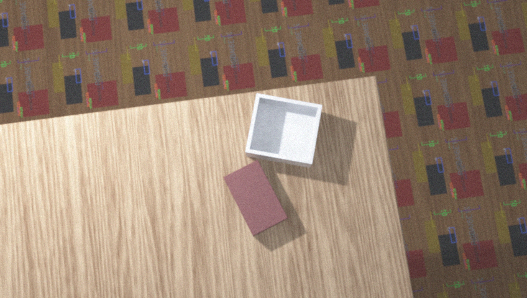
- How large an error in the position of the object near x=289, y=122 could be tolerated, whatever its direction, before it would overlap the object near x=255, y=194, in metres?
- Roughly 0.005 m
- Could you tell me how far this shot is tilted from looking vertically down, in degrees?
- Roughly 9°
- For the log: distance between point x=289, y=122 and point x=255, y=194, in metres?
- Roughly 0.125 m
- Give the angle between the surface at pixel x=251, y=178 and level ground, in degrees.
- Roughly 0°
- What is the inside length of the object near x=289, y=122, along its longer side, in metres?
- Roughly 0.088 m
